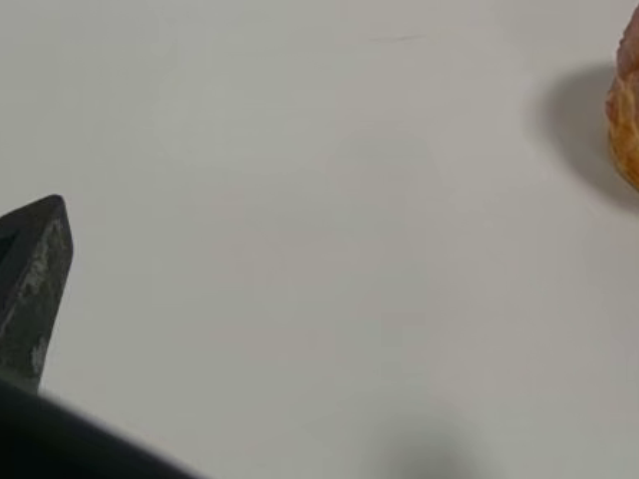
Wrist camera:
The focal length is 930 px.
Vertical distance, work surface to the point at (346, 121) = 0 mm
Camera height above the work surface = 171 mm
